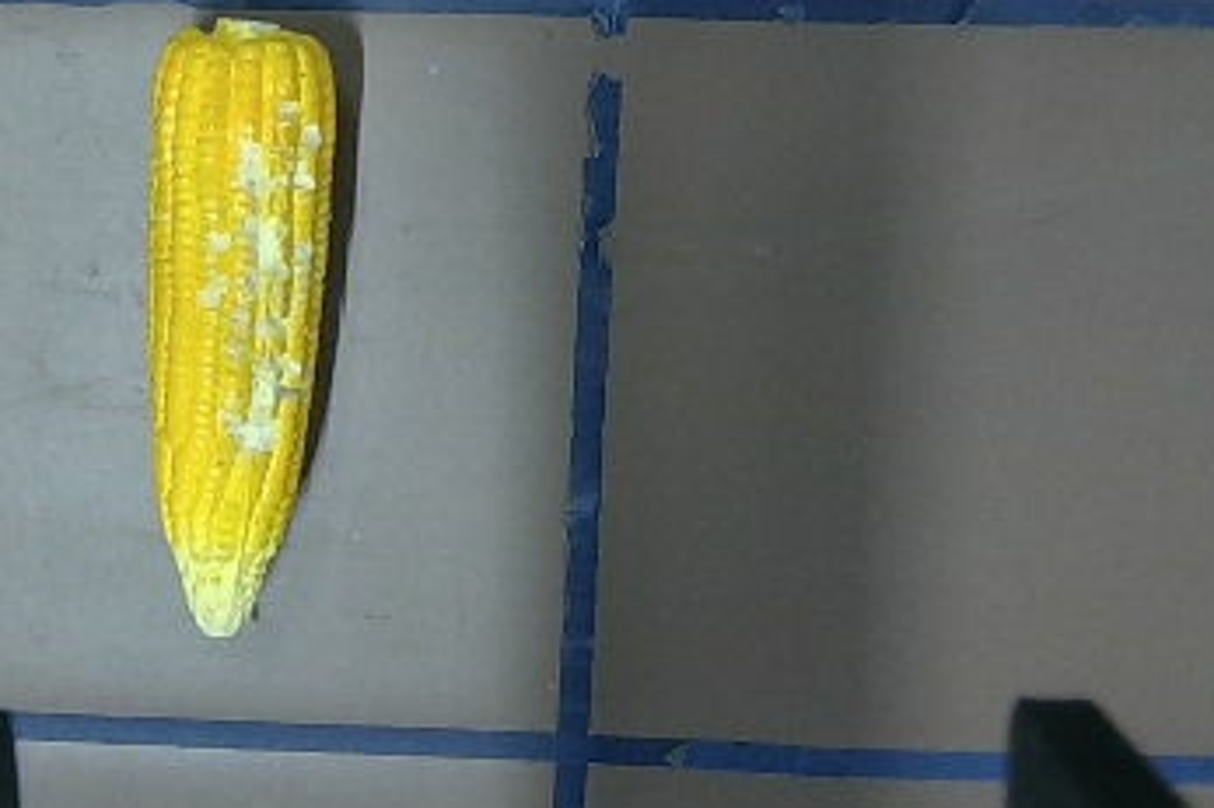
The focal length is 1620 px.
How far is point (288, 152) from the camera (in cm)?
43.7
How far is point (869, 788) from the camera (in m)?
0.515
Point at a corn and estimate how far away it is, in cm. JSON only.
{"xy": [243, 89], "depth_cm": 43.4}
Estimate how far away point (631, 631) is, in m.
0.508
